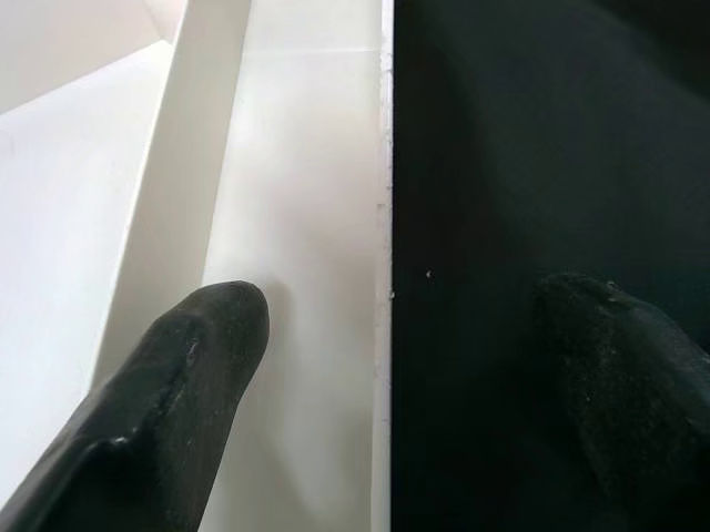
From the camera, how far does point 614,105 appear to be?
0.135 meters

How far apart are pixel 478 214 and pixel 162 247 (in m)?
0.083

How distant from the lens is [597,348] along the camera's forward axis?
7.5 centimetres

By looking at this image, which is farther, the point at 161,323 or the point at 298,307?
the point at 298,307

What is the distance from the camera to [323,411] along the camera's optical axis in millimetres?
106

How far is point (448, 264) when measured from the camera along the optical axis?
117 mm

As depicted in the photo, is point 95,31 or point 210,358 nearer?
point 210,358

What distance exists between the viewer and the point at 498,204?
12.5cm

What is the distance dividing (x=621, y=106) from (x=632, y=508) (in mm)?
114

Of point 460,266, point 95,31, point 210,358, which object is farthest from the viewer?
point 95,31

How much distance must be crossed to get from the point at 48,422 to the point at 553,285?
0.134 meters

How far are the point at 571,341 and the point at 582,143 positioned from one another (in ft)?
0.242

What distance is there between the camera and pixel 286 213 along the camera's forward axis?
5.49 inches

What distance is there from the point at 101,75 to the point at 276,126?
3.71 inches

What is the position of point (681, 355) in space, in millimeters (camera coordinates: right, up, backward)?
(44, -13, -62)

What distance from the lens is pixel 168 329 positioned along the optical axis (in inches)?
2.73

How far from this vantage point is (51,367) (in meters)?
0.132

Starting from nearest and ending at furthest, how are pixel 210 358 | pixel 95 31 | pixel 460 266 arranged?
pixel 210 358 → pixel 460 266 → pixel 95 31

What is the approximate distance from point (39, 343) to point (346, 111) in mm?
122

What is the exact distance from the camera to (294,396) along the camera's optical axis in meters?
0.110

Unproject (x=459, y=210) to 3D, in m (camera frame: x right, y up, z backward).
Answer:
(0.028, 0.015, -0.125)

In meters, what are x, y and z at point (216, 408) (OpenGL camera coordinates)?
(-0.023, -0.023, -0.073)

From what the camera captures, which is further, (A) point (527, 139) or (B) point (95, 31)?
(B) point (95, 31)
